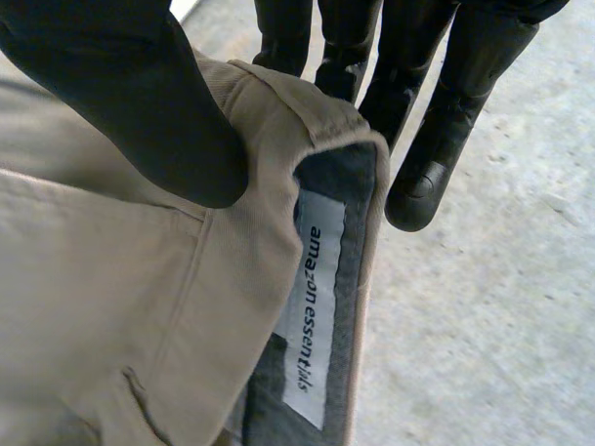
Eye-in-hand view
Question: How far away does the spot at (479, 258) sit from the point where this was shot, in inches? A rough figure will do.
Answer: 27 inches

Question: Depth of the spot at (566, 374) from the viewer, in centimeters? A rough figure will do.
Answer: 62 centimeters

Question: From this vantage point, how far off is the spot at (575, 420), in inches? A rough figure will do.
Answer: 24 inches

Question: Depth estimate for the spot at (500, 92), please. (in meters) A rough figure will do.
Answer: 0.70 meters

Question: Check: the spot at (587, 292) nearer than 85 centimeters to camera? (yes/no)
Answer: yes

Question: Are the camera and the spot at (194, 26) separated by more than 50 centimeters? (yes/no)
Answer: yes

